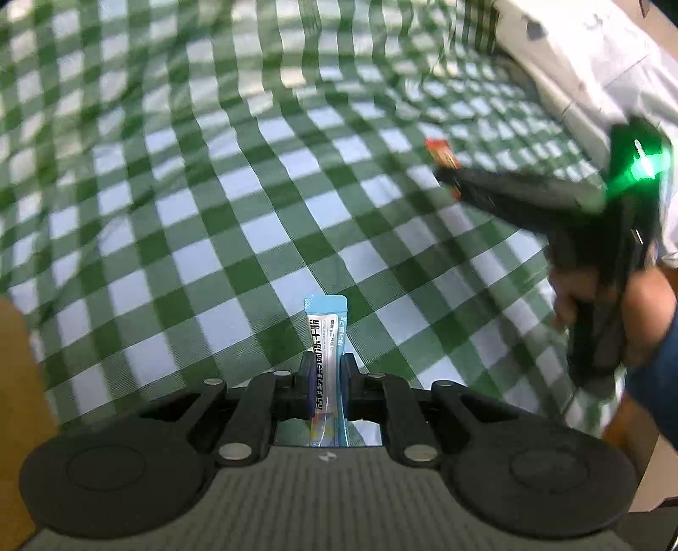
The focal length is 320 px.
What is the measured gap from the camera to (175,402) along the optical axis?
0.077 meters

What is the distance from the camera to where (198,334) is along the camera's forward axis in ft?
0.666

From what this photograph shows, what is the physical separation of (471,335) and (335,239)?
0.136 metres

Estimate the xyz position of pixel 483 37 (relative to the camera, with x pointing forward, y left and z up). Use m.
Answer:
(0.491, -0.351, 0.563)

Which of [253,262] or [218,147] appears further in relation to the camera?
[218,147]

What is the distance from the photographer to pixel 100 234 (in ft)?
0.712

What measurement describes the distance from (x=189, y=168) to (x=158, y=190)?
3.6 cm

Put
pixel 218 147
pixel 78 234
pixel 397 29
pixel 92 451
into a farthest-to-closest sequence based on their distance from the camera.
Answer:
pixel 397 29, pixel 218 147, pixel 78 234, pixel 92 451

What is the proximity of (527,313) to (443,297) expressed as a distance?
0.305 ft

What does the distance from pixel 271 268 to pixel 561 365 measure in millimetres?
278

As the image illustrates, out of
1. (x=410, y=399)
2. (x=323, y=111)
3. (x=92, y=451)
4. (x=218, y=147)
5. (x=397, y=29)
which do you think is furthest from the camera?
(x=397, y=29)

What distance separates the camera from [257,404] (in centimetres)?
8.0

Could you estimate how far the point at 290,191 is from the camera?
0.268 meters

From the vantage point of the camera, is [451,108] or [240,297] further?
[451,108]

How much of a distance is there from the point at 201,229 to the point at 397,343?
176 mm

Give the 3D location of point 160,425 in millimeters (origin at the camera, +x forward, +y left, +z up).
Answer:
(62, 41, -34)

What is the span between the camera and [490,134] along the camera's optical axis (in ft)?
1.228

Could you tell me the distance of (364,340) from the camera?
22.0 cm

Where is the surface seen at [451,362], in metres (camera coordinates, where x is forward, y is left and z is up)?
(0.221, -0.091, -0.059)

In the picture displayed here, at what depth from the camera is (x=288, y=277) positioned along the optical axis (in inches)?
9.20

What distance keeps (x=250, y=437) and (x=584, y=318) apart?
0.643ft

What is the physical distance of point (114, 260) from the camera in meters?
0.212

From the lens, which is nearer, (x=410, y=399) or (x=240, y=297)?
(x=410, y=399)
